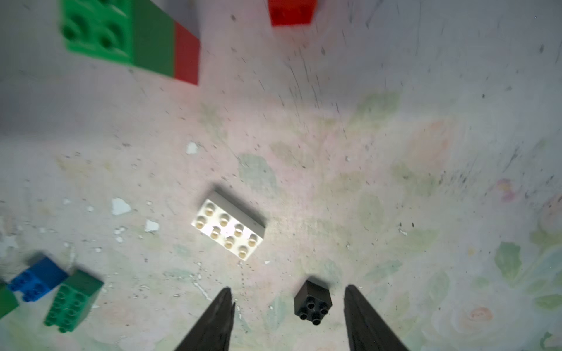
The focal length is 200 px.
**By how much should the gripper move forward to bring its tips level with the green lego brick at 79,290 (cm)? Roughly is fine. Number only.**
8

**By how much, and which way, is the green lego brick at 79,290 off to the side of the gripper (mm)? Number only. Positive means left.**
228

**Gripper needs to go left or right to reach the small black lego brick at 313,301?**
right

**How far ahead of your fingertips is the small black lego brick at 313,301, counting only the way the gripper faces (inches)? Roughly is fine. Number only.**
3

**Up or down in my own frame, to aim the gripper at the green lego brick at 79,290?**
down

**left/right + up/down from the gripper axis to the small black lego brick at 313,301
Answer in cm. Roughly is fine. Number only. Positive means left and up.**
(-3, -12)

